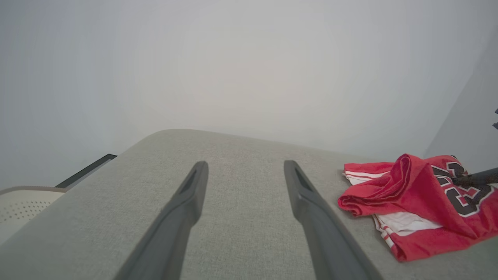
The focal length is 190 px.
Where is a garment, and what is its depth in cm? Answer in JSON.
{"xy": [436, 216], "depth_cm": 26.0}
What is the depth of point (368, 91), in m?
0.656
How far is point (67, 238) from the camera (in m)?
0.221
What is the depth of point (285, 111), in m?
0.736
